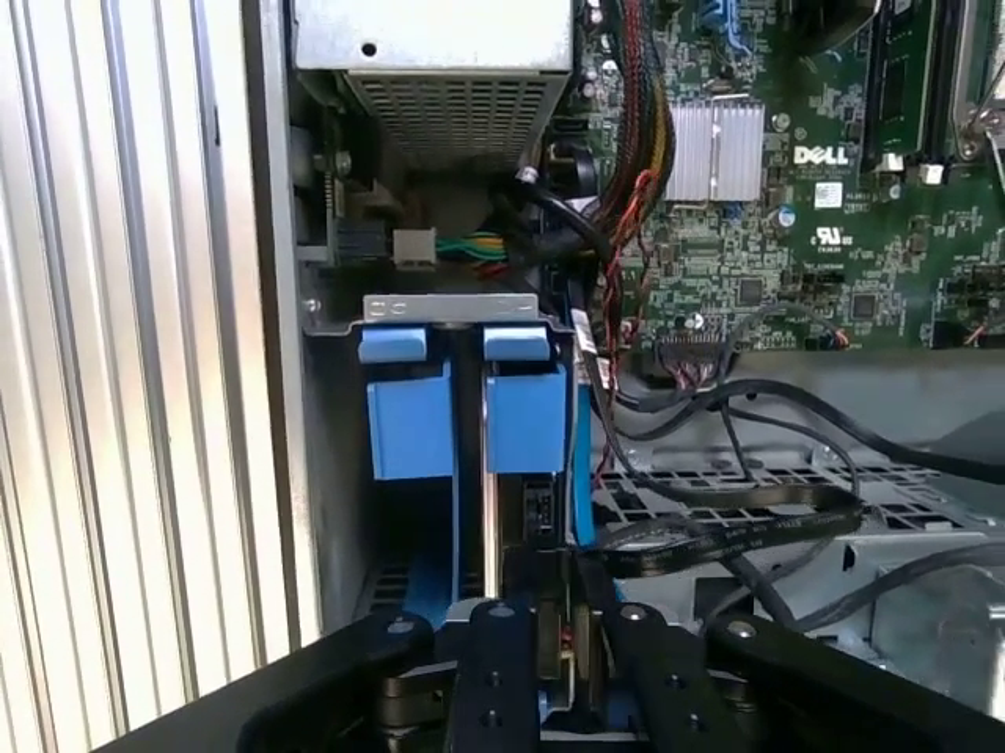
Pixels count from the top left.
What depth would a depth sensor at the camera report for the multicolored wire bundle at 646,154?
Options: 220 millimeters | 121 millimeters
220 millimeters
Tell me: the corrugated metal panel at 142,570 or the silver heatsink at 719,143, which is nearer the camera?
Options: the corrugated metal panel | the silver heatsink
the silver heatsink
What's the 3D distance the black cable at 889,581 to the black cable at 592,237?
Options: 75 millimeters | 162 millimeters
162 millimeters
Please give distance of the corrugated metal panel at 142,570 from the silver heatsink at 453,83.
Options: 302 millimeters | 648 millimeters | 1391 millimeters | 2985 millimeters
302 millimeters
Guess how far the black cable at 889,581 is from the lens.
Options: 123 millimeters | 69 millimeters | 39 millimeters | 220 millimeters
220 millimeters
